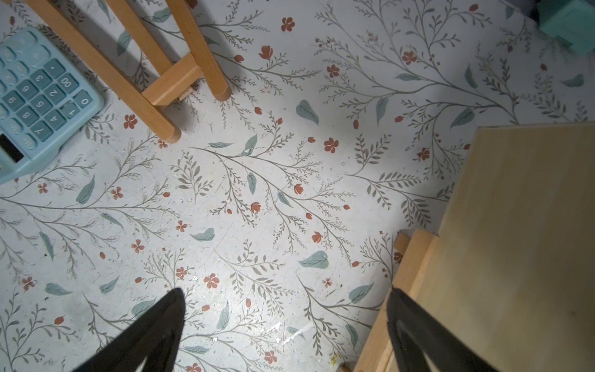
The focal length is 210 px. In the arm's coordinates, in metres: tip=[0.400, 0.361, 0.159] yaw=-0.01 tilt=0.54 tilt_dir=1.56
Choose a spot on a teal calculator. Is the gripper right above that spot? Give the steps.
Teal calculator: at (50, 99)
Going straight down, the gripper lands at: (289, 241)
Offset right in the picture ≈ -0.261 m
Offset up in the picture ≈ 0.144 m
Picture right, in the arm's axes = (cos(yaw), sin(yaw)) = (cos(-0.01), sin(-0.01)) = (1.000, -0.010)
Picture up, in the arm's axes = (-sin(yaw), cos(yaw)) = (0.010, 1.000)
Move = offset right · picture right + offset up · picture up = -0.261 · (1.000, -0.010) + 0.144 · (0.010, 1.000) = (-0.260, 0.147) m
Goal = tip + move = (0.400, 0.361) + (-0.260, 0.147) = (0.140, 0.508) m
Length of the move = √((-0.260)² + 0.147²) = 0.299 m
Lined up (within 0.02 m)? 0.299 ≥ 0.02, so no
